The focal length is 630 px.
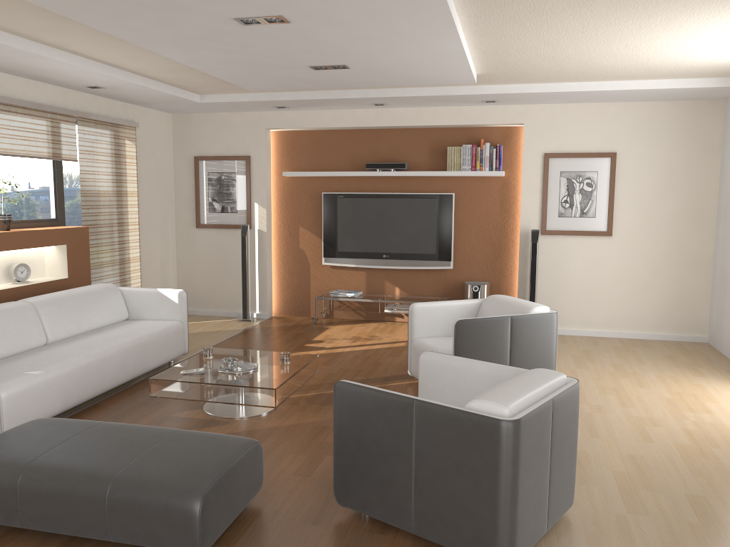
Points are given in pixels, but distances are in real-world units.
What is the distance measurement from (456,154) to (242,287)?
2.96 m

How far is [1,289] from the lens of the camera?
17.0 feet

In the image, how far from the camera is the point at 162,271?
7.74 metres

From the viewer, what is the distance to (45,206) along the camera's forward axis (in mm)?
6121

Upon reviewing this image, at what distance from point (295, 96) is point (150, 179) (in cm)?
210

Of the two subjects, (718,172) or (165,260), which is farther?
(165,260)

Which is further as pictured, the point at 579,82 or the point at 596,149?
the point at 596,149

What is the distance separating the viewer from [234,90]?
6.52m

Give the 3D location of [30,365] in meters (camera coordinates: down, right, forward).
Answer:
(0.61, -2.22, 4.19)

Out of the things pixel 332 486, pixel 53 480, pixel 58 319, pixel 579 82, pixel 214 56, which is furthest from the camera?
pixel 579 82

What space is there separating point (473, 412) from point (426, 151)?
17.3 feet

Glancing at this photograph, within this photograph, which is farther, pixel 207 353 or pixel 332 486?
pixel 207 353

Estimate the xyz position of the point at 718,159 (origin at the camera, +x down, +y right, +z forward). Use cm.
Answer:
(-116, 362, 647)

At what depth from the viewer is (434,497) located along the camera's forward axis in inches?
105

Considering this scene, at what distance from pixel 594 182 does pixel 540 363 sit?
9.41 ft

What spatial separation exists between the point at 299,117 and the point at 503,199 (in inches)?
101

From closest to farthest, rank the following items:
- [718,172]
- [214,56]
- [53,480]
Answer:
1. [53,480]
2. [214,56]
3. [718,172]

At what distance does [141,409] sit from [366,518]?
2183mm

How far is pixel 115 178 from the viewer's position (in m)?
6.74

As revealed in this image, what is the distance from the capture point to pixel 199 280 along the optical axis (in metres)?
7.99

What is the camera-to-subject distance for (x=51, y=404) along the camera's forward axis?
4.09m

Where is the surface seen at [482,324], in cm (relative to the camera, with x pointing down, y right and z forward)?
(36, 84, 449)

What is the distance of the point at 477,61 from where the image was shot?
5.07m
